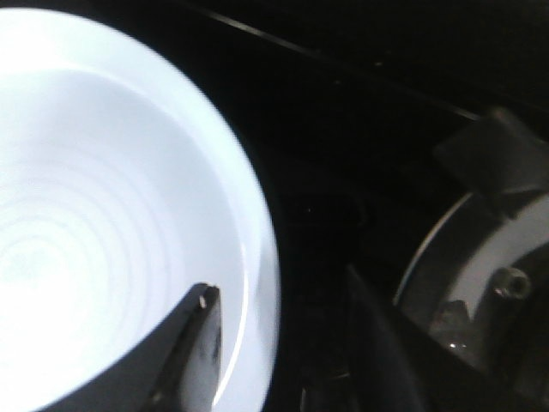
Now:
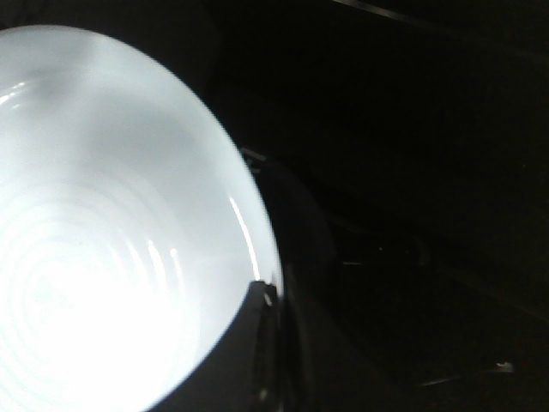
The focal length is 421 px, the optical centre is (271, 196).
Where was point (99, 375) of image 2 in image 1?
out of view
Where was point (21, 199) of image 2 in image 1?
out of view
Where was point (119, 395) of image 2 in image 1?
out of view
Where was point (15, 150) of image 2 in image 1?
out of view
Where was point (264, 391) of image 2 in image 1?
on the gripper
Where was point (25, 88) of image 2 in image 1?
out of view
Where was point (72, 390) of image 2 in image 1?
out of view
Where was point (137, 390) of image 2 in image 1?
out of view
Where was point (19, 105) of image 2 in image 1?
out of view
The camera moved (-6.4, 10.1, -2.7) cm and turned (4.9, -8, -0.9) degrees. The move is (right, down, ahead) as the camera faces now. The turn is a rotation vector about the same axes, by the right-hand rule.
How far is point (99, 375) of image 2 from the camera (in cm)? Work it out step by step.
In image 1: out of view, so can't triangulate
Estimated depth ~ 14.5 cm
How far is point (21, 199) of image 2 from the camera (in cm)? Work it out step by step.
In image 1: out of view, so can't triangulate
Estimated depth ~ 14.9 cm
